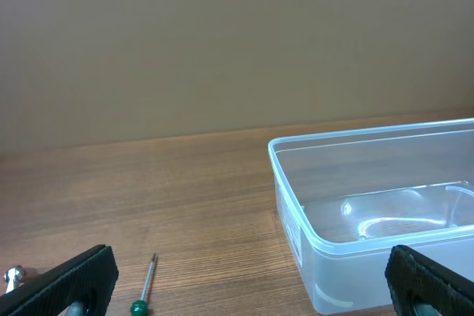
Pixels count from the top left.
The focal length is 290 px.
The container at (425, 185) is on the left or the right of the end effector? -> The container at (425, 185)? right.
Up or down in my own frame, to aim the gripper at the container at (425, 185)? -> The gripper should go down.
